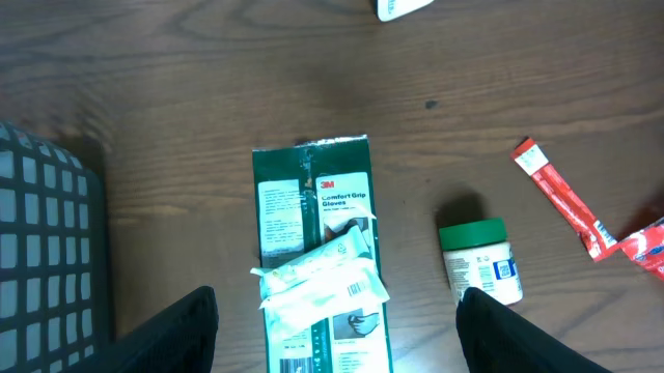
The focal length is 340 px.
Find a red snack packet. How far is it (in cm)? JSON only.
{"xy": [529, 155], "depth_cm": 39.5}
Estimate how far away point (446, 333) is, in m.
0.37
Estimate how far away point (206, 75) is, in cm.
43.1
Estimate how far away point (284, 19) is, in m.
0.44
